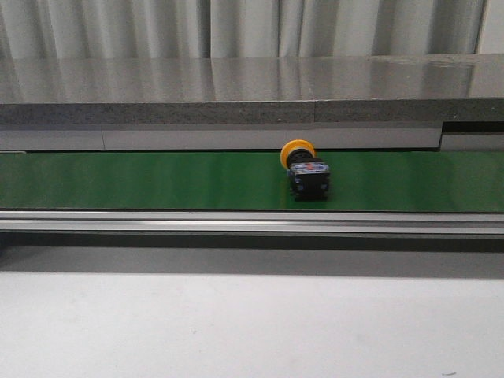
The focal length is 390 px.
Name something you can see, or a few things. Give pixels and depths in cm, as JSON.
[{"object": "white pleated curtain", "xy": [30, 29], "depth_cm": 125.0}, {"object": "grey conveyor rear rail", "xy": [449, 135], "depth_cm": 67.2}, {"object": "grey stone slab bench", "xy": [35, 91], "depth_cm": 129.8}, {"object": "aluminium conveyor front rail", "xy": [128, 222], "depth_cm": 36.9}]
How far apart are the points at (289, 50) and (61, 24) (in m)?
0.728
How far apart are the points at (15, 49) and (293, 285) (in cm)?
141.0
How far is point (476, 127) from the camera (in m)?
0.698
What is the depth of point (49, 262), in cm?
40.0
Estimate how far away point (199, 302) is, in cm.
34.3
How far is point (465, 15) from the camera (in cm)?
117.9
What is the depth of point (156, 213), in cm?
36.4
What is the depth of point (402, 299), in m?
0.342
